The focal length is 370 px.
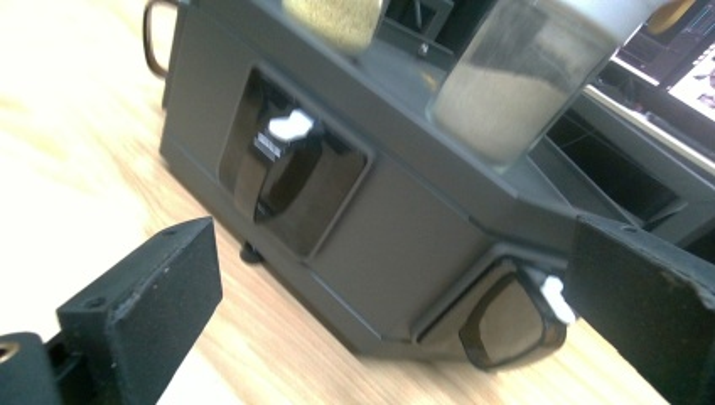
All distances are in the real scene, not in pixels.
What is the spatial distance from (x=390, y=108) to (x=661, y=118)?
179.4 cm

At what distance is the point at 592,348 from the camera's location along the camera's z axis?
11.67 inches

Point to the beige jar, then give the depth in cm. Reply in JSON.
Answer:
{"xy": [523, 83], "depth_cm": 13.8}

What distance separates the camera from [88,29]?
28.1 centimetres

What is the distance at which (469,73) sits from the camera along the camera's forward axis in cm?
15.0

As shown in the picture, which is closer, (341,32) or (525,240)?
(525,240)

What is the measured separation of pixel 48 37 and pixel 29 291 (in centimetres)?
20.4

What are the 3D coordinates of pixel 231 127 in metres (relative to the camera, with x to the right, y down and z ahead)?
(-0.061, -0.036, 0.179)

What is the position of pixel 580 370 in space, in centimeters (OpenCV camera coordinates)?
(16.5, 12.4, 26.8)

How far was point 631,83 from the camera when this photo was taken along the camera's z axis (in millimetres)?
1471

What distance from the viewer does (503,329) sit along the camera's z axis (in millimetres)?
153

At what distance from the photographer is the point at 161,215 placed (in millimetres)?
194

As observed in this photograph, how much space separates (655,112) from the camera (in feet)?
4.756

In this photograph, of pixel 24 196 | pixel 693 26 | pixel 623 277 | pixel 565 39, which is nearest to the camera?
pixel 623 277

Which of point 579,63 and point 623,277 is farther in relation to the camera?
point 579,63

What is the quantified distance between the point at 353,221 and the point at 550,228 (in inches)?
3.06

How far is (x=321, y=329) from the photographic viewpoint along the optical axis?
0.612 feet

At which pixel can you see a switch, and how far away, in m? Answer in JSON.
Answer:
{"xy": [290, 127], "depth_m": 0.152}

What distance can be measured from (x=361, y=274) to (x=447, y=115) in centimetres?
8.0

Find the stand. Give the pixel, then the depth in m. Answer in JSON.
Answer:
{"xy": [405, 228], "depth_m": 0.150}
